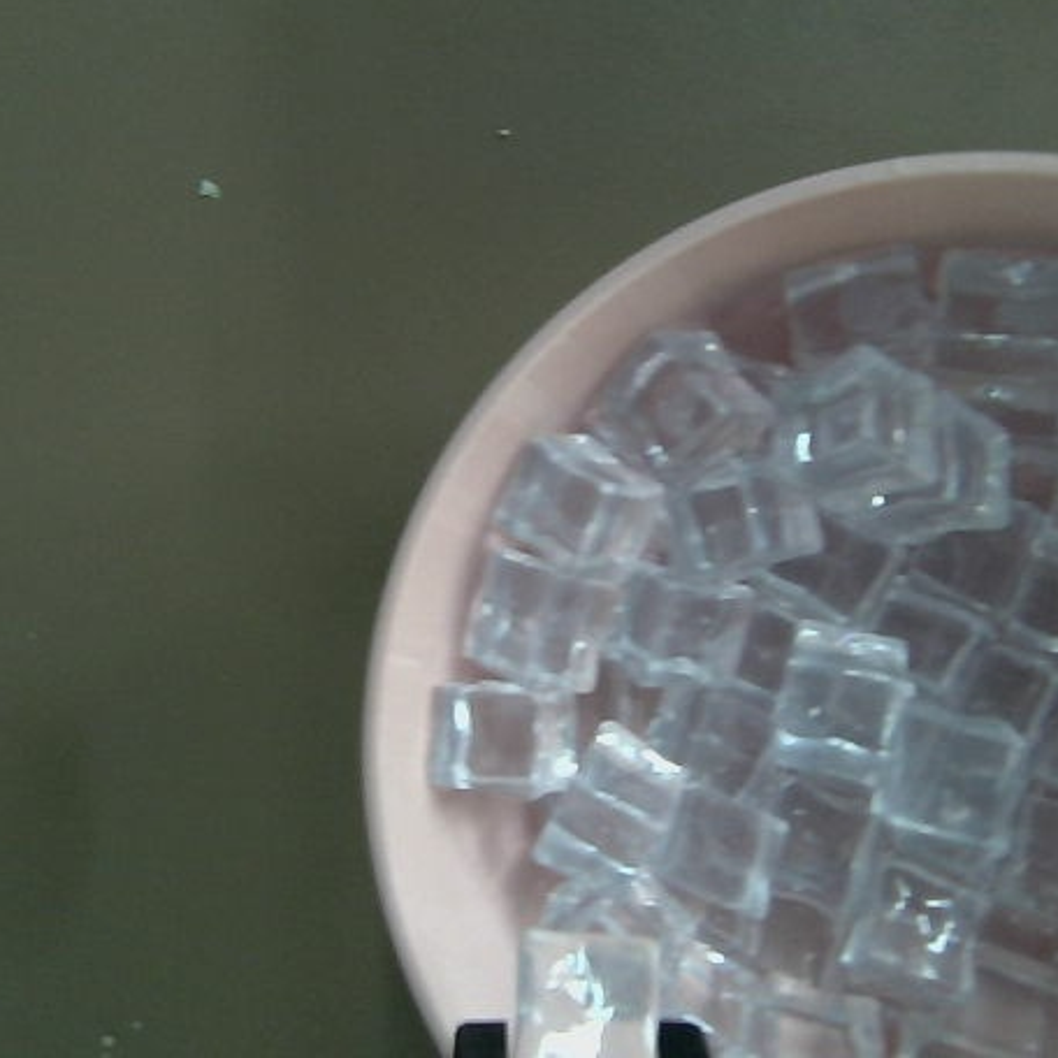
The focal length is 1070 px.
**Question:** What depth does the camera see the ice near (499, 734) at? Reply in plain English.
**Answer:** Close to 204 mm.

**Question:** What depth does the camera see the pink bowl near (460, 882) at? Reply in plain English.
**Answer:** Close to 208 mm.

**Question:** Give me the width of the ice near (499, 734), please. Reply in plain English.
**Answer:** 29 mm, roughly.

